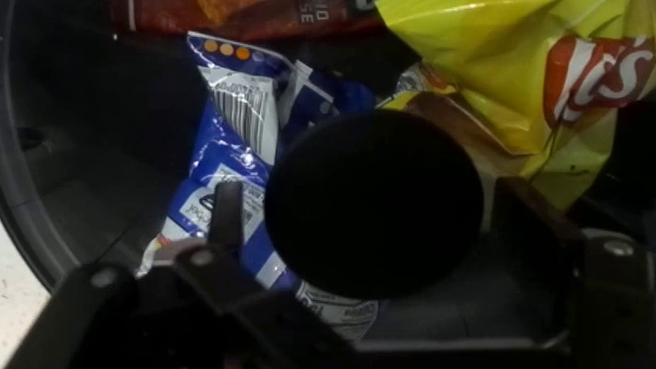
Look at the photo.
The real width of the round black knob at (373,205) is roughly 5.4cm.
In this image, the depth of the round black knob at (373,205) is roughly 14.9cm.
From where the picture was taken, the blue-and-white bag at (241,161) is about 24.1cm away.
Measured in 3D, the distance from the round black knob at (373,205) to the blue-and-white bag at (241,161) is 9.9cm.
